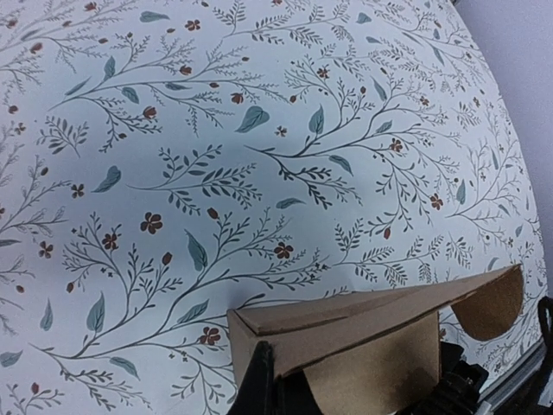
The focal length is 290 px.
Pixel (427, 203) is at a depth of 0.281 m.
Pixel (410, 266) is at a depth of 0.260 m.
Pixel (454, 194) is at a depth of 0.296 m.
